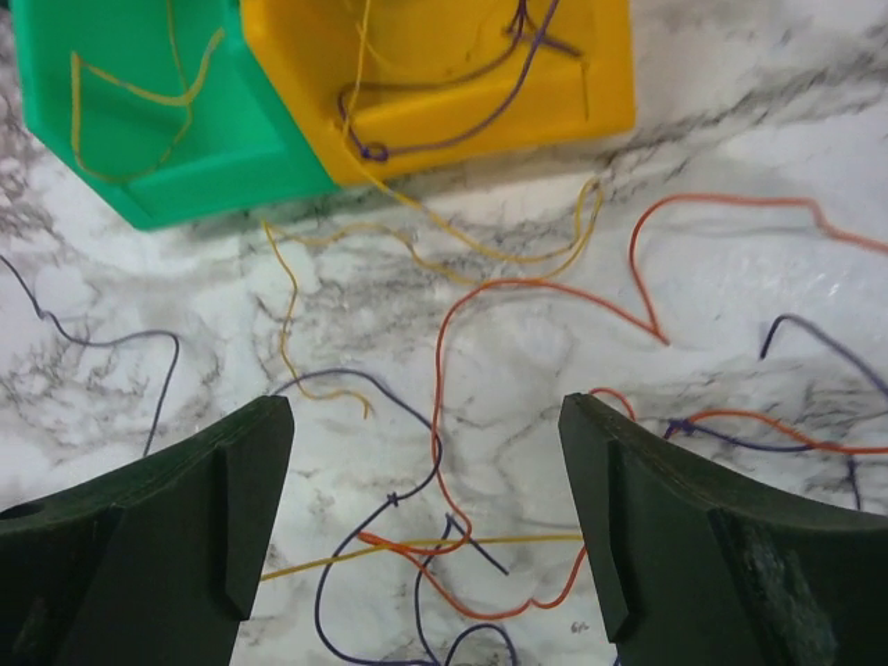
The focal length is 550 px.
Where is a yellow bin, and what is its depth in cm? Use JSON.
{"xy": [537, 56], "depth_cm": 18.3}
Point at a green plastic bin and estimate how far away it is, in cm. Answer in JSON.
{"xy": [244, 156], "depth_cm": 22.8}
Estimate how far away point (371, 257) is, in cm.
26.0
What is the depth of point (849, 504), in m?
0.192
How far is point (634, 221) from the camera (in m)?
0.218
